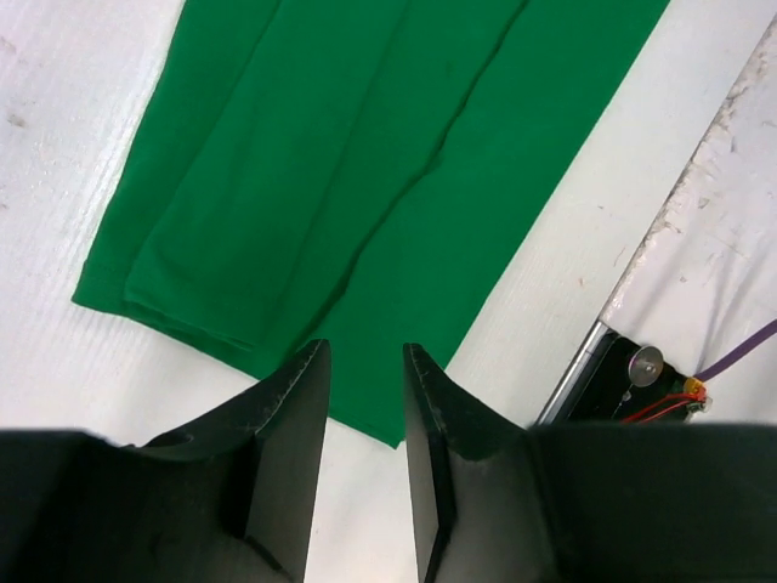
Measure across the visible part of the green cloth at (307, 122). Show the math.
Actual span ≈ 20.6 cm
Edge pixels: (167, 59), (531, 223)
Span in the image = √((531 - 167)² + (223 - 59)²) = 399 px
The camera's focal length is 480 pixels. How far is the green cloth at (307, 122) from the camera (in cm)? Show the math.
Depth = focal length × actual span / span in the image = 480 × 20.6 / 399 = 24.8 cm
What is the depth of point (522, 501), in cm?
3.2
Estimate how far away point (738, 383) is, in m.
0.36
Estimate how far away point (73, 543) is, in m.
0.03
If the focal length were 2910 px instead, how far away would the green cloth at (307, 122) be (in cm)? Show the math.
Depth = focal length × actual span / span in the image = 2910 × 20.6 / 399 = 150.2 cm
